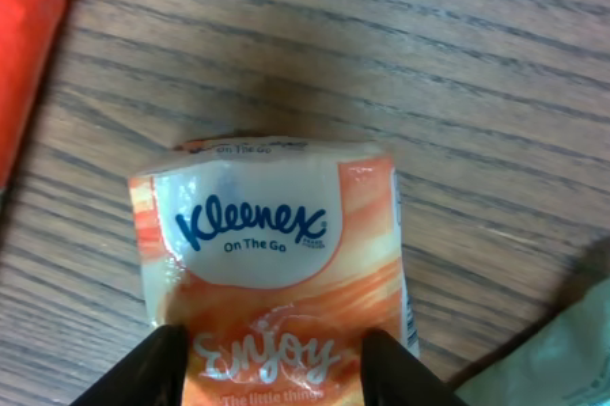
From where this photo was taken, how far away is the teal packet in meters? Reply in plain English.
It's about 0.089 metres away.
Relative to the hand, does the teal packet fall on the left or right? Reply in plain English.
Right for the teal packet.
